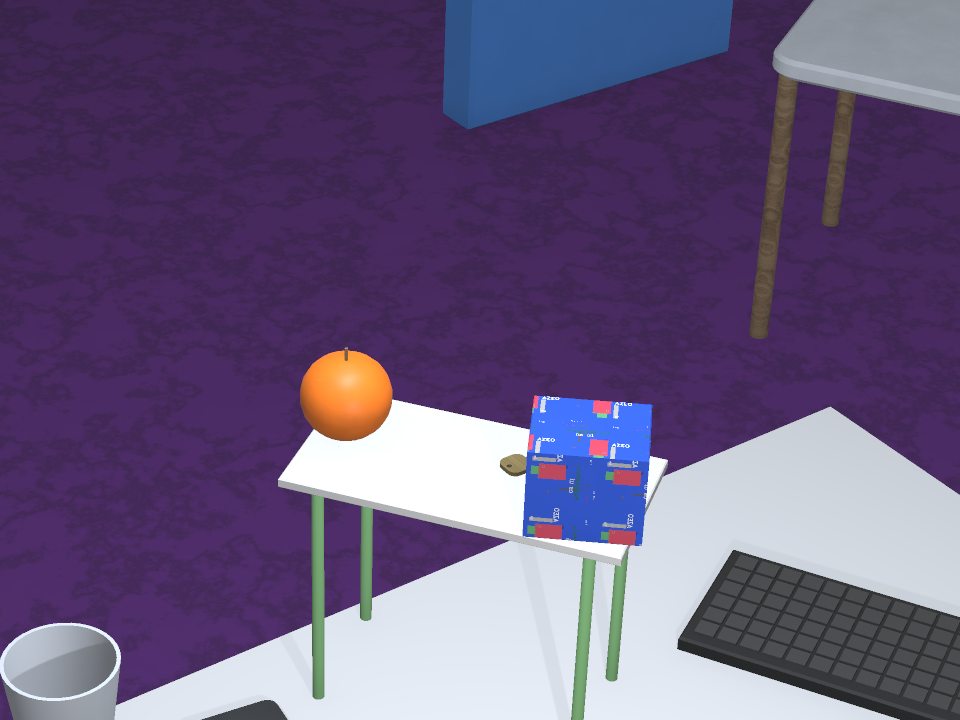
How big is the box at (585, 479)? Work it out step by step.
Physical size: about 9.8 cm
Edge pixels: (581, 540), (592, 400)
Size in the image = sqrt((592 - 581)^2 + (540 - 400)^2) = 140 px
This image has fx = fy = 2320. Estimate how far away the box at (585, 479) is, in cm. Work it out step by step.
Depth = focal length * physical size / size in the image = 2320 * 9.8 / 140 = 162.4 cm
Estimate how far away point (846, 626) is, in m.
1.85
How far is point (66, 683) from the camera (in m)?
1.72
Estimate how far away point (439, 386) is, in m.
3.34
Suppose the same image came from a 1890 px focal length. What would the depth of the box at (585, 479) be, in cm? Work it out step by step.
Depth = focal length * physical size / size in the image = 1890 * 9.8 / 140 = 132.3 cm
